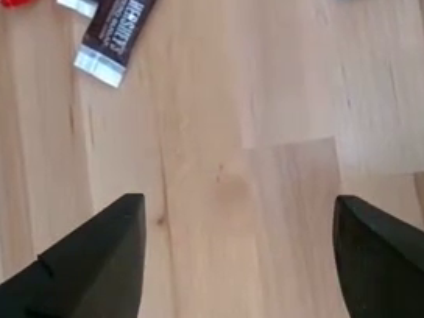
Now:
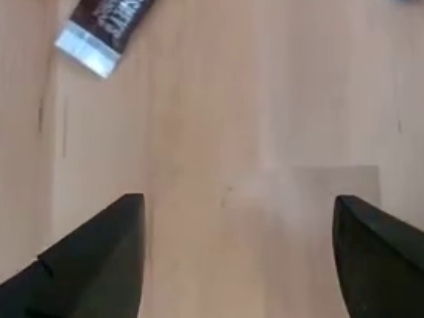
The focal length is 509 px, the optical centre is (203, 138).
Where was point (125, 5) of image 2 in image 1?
[122, 27]
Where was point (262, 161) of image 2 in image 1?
[244, 142]
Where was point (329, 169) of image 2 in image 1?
[297, 143]
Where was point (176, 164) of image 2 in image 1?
[179, 151]
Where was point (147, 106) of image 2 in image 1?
[151, 107]
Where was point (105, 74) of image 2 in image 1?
[116, 84]
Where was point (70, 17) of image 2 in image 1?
[82, 42]
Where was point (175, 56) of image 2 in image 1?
[168, 64]
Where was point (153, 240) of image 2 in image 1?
[169, 212]
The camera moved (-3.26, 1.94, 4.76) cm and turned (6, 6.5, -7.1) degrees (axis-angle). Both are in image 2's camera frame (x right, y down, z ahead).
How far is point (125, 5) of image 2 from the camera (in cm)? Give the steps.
In image 1: (122, 27)
Lens distortion: small
With the camera's turn undone = (122, 27) rotated by (-6, -6.5, 7.1) degrees = (75, 67)
Disparity in y = 67 - 5 = 62 px
Pixels from centre = 67 - 138 = -71 px
Depth = (focal length · move down - pixels from centre · move ahead) / disparity = (509 · 1.94 - (-71) · 4.76) / 62 = (987.46 - (-337.96)) / 62 = 1325.42 / 62 = 21.4 cm
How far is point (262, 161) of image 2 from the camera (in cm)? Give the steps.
In image 1: (244, 142)
Lens distortion: small
With the camera's turn undone = (244, 142) rotated by (-6, -6.5, 7.1) degrees = (182, 197)
Disparity in x = 182 - 262 = -80 px
Pixels from centre = 182 - 203 = -21 px
Depth = (focal length · move right - pixels from centre · move ahead) / disparity = (509 · (-3.26) - (-21) · 4.76) / (-80) = (-1659.34 - (-99.96)) / (-80) = -1559.38 / (-80) = 19.5 cm
